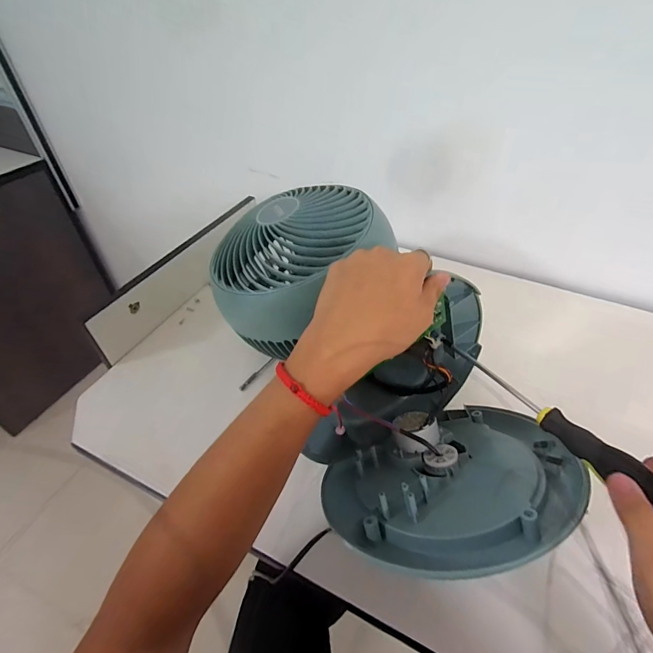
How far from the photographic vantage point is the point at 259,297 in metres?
0.414

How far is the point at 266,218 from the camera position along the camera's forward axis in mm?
448

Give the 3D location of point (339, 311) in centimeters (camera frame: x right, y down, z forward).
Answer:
(1.0, -1.2, 27.5)

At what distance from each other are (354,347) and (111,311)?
0.426m

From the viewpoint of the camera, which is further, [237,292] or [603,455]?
[237,292]

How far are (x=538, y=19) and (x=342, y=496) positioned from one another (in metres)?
0.960

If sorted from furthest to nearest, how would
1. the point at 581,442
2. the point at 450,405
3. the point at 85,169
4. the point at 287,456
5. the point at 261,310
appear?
the point at 85,169
the point at 450,405
the point at 261,310
the point at 581,442
the point at 287,456

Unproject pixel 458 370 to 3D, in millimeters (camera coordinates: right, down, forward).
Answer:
(169, 55, 473)

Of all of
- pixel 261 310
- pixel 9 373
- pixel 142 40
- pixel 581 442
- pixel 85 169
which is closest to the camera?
pixel 581 442

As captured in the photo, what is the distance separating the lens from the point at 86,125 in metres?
1.136

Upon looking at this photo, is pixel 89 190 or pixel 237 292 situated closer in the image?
pixel 237 292

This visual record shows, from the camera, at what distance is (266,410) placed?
0.275 meters

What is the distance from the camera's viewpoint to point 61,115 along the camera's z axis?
1.082m

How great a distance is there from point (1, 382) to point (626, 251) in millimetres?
2080

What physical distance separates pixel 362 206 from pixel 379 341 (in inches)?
9.52

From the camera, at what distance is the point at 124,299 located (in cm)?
55.7

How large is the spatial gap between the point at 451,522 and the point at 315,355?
184 millimetres

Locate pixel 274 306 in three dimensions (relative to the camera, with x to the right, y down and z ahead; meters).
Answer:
(-0.056, -0.023, 0.414)

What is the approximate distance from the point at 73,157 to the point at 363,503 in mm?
1312

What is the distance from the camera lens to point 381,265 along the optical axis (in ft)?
0.941

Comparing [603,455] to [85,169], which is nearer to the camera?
[603,455]

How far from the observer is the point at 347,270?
0.297 meters

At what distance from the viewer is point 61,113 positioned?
42.45 inches
